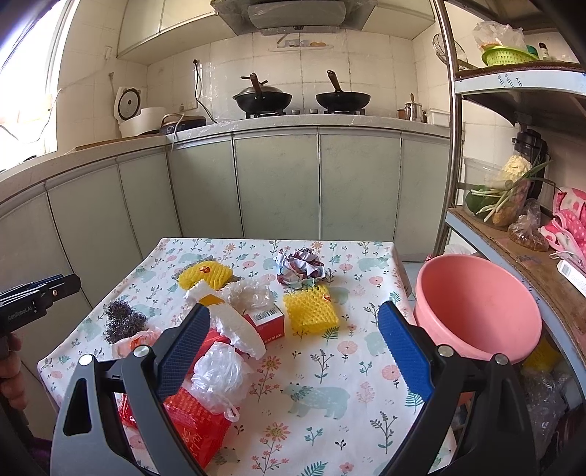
the surface at (x=466, y=160) vs the surface at (x=359, y=400) nearer camera: surface at (x=359, y=400)
the surface at (x=258, y=331) vs the surface at (x=447, y=352) nearer camera: surface at (x=447, y=352)
the surface at (x=155, y=140) vs the surface at (x=418, y=217) nearer camera: surface at (x=155, y=140)
sensor-to-surface at (x=288, y=409) distance (m): 0.17
the surface at (x=258, y=331) / the surface at (x=447, y=352) distance (m): 0.20
